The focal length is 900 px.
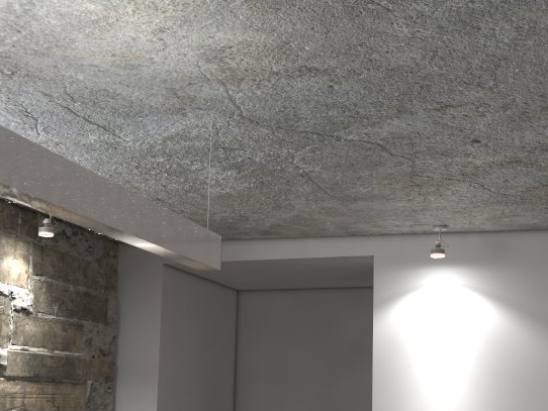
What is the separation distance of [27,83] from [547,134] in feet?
5.70

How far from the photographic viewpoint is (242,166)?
3.65 m

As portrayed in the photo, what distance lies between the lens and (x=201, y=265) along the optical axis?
2.76m

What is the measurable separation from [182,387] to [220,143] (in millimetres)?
2710

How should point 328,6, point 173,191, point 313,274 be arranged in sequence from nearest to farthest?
point 328,6
point 173,191
point 313,274

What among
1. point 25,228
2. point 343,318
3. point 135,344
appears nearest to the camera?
point 25,228

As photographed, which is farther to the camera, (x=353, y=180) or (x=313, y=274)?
(x=313, y=274)

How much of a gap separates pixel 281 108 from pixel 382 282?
2.29m

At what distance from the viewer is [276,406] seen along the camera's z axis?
253 inches

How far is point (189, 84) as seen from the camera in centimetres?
271

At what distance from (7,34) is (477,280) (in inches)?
126

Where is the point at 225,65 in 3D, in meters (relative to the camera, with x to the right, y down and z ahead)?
(-0.14, -0.39, 2.55)

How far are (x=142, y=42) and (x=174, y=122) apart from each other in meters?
0.70

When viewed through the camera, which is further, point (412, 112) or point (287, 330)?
point (287, 330)

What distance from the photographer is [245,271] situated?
18.7 feet

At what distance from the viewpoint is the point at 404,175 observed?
3.74 meters

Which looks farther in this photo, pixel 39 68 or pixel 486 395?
pixel 486 395

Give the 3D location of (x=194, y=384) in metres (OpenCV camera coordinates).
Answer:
(-0.52, 1.18, 5.82)

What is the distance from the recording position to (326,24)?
2.28 metres

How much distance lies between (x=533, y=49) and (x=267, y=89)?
0.77 meters

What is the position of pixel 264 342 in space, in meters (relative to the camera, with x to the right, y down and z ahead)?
(-0.07, 1.01, 6.56)

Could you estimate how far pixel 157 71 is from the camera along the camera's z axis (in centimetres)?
260

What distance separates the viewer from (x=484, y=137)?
10.5 ft
